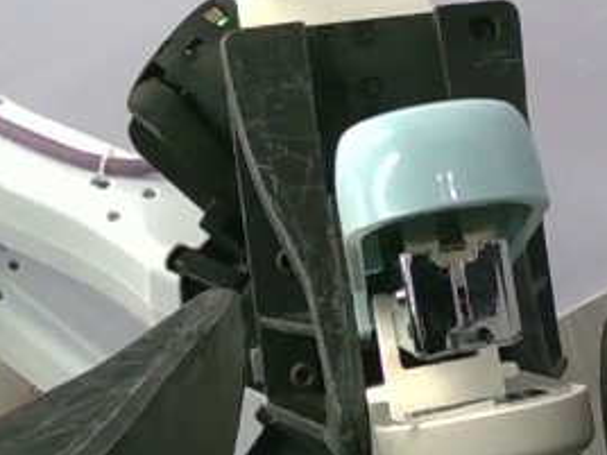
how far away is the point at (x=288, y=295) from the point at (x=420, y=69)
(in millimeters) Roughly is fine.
70
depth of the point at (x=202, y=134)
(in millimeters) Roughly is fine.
357
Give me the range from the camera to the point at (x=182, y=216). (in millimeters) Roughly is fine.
422
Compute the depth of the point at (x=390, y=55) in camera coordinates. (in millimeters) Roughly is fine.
265
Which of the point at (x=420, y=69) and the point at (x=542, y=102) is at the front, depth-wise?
point at (x=420, y=69)
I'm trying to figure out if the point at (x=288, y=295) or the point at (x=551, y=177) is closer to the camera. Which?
point at (x=288, y=295)
